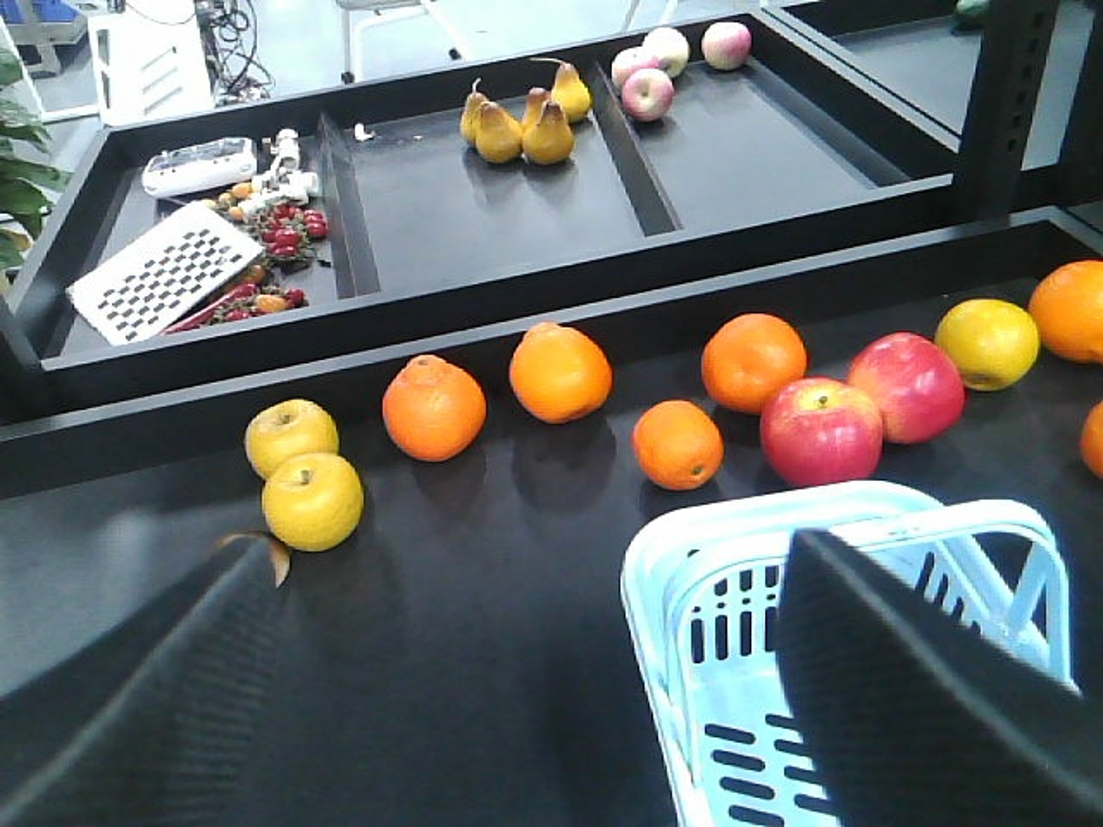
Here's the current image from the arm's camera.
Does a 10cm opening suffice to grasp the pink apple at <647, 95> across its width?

yes

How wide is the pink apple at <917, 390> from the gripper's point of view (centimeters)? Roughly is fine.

Approximately 7cm.

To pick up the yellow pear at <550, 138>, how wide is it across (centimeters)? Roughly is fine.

I'd say 6cm.

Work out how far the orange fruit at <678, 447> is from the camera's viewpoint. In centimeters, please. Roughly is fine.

Estimated at 69cm.

